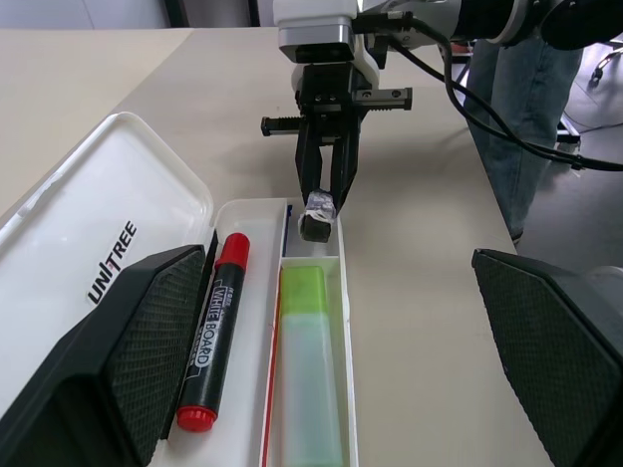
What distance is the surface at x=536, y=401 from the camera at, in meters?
0.074 m
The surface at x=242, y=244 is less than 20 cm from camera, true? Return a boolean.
False
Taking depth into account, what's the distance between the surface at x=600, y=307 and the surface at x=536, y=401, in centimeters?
2.2 cm
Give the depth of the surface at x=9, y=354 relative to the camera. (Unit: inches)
5.4 in
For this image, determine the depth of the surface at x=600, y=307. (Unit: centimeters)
6.6 cm
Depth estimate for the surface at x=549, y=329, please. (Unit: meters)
0.070 m
